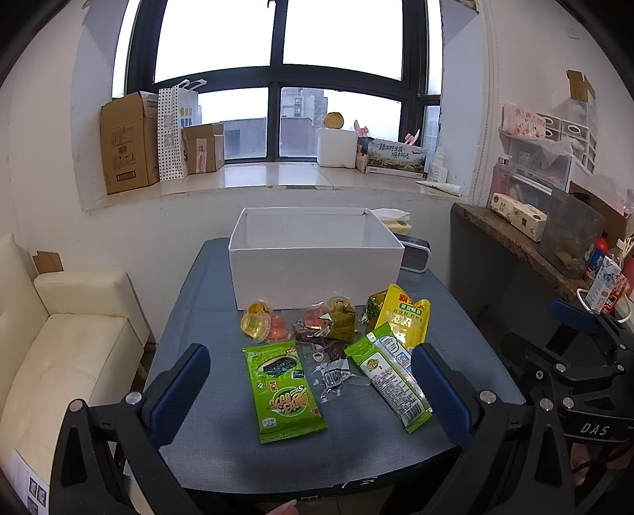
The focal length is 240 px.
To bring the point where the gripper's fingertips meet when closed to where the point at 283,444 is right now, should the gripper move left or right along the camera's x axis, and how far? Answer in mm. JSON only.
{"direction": "left", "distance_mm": 33}

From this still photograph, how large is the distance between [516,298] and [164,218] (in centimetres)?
167.3

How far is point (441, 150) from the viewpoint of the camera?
856 millimetres

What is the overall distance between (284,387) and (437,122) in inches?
49.01

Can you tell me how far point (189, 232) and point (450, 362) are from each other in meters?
0.758

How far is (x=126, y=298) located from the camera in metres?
0.706

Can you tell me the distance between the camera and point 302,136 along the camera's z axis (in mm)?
1103

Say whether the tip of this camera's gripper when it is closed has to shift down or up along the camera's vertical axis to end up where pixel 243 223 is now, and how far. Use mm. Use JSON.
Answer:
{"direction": "up", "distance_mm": 141}

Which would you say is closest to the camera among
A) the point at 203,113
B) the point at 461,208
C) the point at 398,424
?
the point at 398,424

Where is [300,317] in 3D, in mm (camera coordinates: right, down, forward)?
(-21, 73, 411)

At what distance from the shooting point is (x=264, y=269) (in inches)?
14.70

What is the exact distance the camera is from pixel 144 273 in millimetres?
736

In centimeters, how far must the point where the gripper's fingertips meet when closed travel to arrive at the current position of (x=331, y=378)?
20.1

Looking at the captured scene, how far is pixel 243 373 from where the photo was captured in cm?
30.8

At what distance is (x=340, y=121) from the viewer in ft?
3.079

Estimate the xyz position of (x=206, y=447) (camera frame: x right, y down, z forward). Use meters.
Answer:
(-0.123, 0.200, 0.210)

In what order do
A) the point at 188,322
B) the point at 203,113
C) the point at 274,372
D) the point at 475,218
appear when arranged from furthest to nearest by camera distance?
the point at 203,113 > the point at 475,218 > the point at 188,322 > the point at 274,372

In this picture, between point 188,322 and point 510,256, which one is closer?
point 188,322

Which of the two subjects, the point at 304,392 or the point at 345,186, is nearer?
the point at 304,392

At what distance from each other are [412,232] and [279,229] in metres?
0.513

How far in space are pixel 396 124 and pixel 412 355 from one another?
1.383 metres

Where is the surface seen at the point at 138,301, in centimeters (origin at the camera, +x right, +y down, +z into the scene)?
(-69.9, 11.1, 79.6)

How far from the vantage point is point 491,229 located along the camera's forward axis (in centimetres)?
59.3

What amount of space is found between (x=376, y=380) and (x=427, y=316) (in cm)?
14.6

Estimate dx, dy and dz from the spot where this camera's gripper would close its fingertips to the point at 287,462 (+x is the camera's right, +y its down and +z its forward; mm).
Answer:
(-27, 173, 79)

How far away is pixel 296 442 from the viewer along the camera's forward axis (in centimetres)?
23.1

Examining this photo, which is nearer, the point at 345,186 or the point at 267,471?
the point at 267,471
